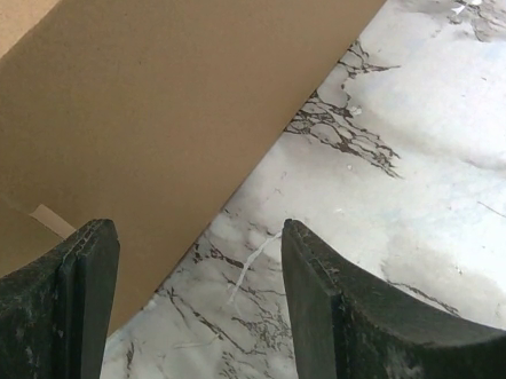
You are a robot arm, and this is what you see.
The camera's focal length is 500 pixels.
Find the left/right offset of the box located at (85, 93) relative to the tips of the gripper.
left 28 mm
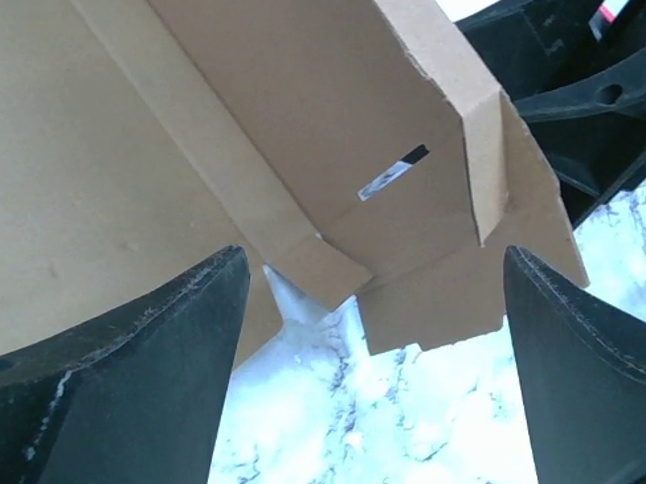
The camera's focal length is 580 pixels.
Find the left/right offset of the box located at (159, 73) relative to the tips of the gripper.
left 102 mm
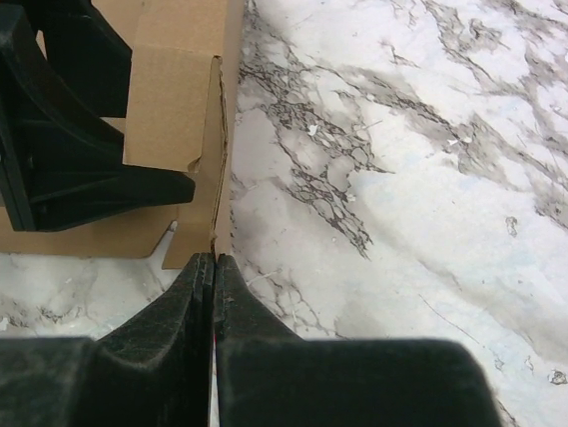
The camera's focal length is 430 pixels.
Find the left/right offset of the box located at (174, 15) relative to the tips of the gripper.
left 13 mm
